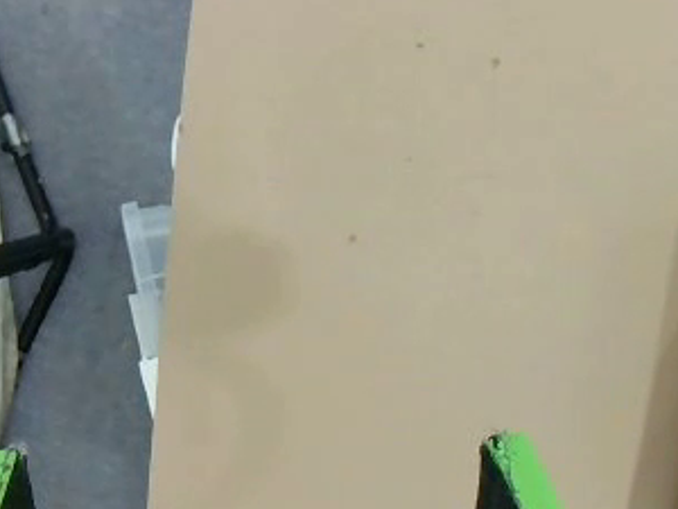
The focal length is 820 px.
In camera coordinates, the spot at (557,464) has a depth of 35.7 cm.
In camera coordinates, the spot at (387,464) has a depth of 35.0 cm.
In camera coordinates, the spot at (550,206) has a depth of 34.3 cm.
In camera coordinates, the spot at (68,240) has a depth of 110.7 cm.
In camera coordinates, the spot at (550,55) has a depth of 33.6 cm.
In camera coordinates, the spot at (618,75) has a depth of 33.9 cm.
